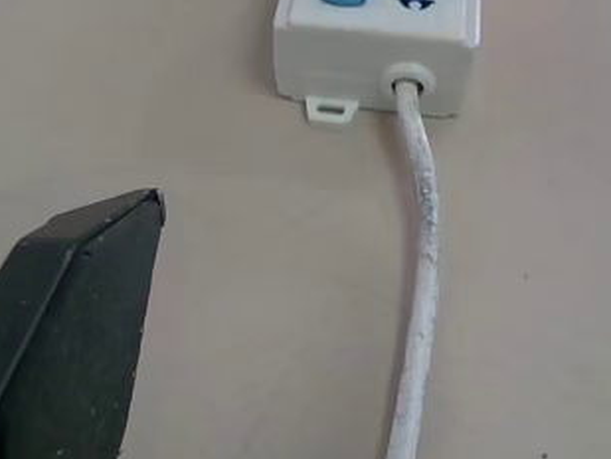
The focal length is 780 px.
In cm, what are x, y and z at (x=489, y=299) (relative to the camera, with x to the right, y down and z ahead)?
(4.9, 1.9, 20.9)

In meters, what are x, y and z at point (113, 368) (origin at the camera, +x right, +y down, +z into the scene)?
(-0.020, 0.015, 0.086)

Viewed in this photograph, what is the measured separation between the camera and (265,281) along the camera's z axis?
0.703 feet

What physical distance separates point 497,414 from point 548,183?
0.072 m

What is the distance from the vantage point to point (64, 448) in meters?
0.073

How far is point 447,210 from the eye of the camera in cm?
22.3

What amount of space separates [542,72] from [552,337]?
9.2 cm

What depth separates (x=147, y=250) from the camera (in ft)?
0.322

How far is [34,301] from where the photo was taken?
2.76 inches

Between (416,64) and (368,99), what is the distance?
0.074 ft

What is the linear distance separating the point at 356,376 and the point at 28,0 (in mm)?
176

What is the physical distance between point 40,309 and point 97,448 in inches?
0.75

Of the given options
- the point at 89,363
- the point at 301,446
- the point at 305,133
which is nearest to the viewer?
the point at 89,363

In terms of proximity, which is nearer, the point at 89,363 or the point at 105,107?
the point at 89,363

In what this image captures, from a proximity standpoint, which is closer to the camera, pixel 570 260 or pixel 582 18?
pixel 570 260

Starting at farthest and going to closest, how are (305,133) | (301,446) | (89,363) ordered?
(305,133) → (301,446) → (89,363)

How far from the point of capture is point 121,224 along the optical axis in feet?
0.287

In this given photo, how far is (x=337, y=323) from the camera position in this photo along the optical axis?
0.207 meters

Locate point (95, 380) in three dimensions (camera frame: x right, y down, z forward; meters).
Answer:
(-0.021, 0.015, 0.081)

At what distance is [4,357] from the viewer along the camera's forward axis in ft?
0.214

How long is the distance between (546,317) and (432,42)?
0.262ft

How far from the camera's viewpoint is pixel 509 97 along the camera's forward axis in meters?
0.243

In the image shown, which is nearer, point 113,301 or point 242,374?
point 113,301
